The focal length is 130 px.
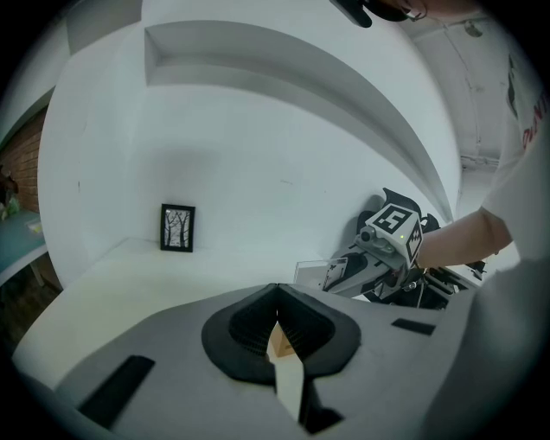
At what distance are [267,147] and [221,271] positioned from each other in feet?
1.373

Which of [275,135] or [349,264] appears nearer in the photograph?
[349,264]

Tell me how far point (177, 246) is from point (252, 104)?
0.532 m

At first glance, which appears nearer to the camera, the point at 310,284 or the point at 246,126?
the point at 310,284

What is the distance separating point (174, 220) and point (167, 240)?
7.3cm

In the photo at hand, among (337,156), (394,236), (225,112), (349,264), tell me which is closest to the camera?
(394,236)

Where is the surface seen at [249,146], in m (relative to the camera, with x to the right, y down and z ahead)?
(-0.083, -0.238, 0.386)

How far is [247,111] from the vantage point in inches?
13.74

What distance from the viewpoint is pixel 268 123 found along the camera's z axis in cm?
37.8

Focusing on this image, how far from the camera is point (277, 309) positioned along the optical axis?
0.098 metres

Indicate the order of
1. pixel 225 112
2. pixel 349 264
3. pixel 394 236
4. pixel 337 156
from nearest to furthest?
1. pixel 394 236
2. pixel 349 264
3. pixel 225 112
4. pixel 337 156

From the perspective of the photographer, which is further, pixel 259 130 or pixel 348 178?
pixel 348 178

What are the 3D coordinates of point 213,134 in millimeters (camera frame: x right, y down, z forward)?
(-194, -268, 344)

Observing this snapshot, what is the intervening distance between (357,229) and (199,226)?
0.645 meters

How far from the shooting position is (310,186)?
481mm

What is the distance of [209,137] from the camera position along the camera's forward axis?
0.345 meters

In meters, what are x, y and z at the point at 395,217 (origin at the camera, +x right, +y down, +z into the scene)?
(0.208, -0.004, 0.178)

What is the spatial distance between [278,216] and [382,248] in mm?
351

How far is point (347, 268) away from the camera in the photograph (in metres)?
0.202

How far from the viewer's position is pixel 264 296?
8.7 cm

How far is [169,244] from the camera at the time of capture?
357 millimetres

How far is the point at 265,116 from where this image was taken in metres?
0.369

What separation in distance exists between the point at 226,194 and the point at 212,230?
5.17 inches
